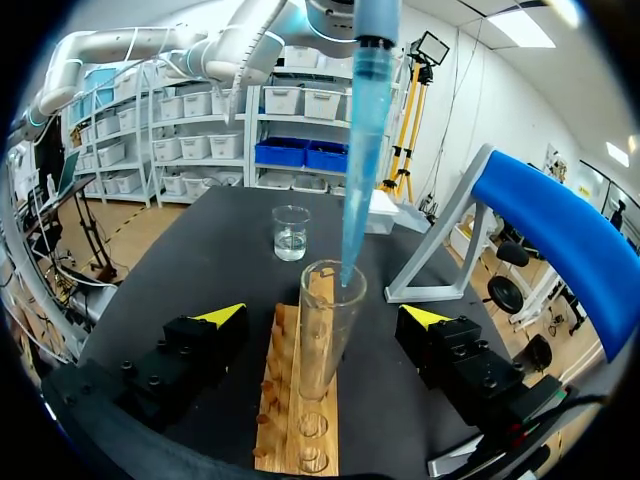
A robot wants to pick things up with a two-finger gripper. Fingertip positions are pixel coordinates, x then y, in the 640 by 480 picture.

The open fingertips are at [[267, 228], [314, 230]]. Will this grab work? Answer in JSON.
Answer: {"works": true}

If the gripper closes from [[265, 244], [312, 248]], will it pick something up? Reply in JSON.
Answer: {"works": false, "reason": "slips"}

